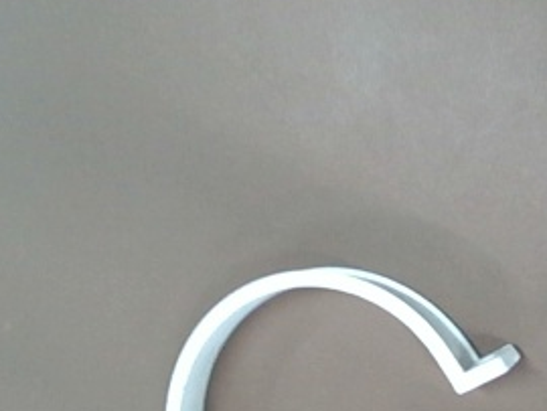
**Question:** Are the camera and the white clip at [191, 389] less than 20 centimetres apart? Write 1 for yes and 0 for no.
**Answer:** 0

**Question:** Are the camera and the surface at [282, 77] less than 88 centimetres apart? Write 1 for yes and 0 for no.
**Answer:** 1

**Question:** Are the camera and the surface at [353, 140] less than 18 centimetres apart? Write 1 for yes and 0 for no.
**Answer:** 0

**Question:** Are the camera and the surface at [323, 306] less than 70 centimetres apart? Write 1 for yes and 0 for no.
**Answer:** 1

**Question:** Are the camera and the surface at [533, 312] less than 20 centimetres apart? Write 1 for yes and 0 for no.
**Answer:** 0

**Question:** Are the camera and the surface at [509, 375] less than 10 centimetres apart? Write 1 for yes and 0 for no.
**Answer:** 0

